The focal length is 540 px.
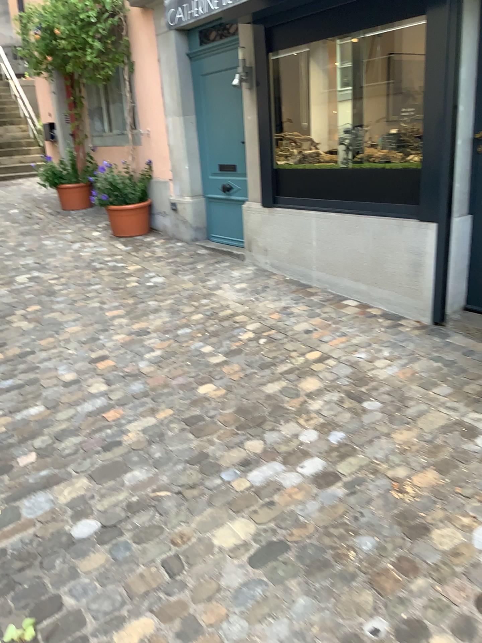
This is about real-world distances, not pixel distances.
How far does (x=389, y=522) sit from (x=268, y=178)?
3.27 metres

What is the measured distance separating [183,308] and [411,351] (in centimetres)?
164

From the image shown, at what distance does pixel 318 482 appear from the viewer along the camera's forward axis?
7.00ft

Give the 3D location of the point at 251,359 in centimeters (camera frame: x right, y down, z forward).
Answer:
(7, 26, 314)

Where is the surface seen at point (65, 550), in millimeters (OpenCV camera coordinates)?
(-611, 824, 1877)

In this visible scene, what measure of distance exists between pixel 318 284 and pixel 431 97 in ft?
5.15

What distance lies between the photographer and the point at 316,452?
7.60 ft

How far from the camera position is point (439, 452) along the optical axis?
7.45 feet

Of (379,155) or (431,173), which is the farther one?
(379,155)

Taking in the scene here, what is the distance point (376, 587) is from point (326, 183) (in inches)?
119

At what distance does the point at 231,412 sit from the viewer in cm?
264

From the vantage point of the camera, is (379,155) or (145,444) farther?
(379,155)

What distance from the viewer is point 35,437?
2.54 metres

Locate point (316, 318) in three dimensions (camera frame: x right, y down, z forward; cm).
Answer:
(52, 3, 365)

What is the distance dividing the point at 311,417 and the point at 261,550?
0.85 metres

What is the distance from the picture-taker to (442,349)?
3160 mm

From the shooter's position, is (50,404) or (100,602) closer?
(100,602)

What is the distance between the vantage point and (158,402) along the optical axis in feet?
9.06

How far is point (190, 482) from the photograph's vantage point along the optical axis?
217cm

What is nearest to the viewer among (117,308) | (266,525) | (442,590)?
(442,590)

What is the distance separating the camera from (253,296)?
162 inches

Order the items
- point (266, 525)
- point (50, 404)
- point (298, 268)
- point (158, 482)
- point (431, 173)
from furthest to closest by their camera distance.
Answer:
point (298, 268), point (431, 173), point (50, 404), point (158, 482), point (266, 525)

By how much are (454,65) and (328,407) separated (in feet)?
6.86
